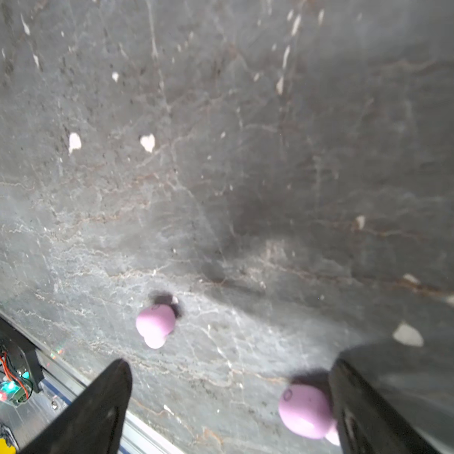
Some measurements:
> Is the pink earbud located at column 157, row 317 left or right of the robot hand?
left
> How deep is the pink earbud located at column 157, row 317 relative to the fingertips, in the gripper's pointing direction (mm)?
32
